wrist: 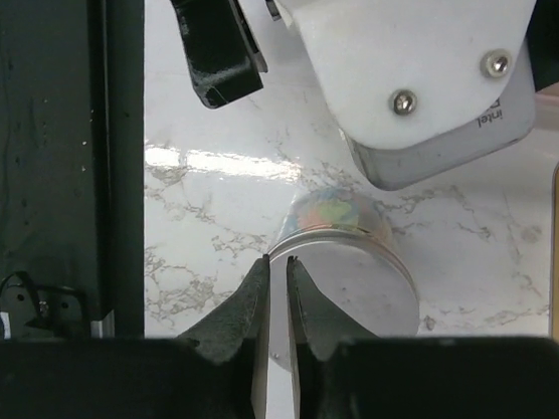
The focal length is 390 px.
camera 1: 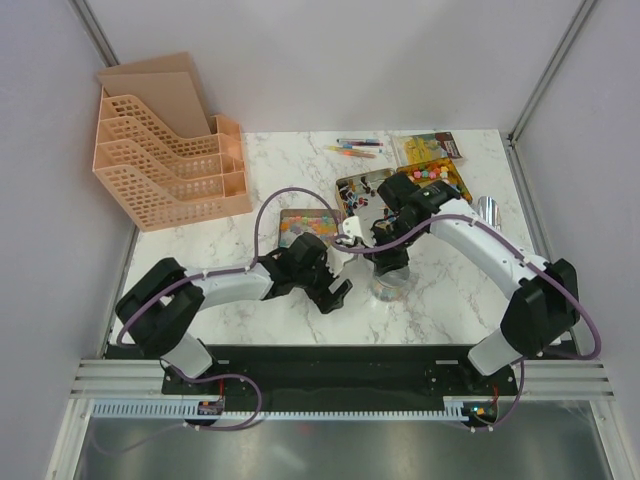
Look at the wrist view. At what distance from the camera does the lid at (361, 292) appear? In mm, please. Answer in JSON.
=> {"estimate_mm": 185}
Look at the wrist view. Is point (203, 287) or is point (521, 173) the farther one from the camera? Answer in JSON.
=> {"estimate": "point (203, 287)"}
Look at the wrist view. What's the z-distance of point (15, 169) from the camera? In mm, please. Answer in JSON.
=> {"estimate_mm": 308}
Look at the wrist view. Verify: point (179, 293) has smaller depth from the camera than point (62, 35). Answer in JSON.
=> {"estimate": false}
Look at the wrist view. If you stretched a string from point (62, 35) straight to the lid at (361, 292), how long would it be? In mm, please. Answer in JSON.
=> {"estimate_mm": 265}
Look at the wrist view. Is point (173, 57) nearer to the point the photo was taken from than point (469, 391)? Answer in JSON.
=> {"estimate": false}
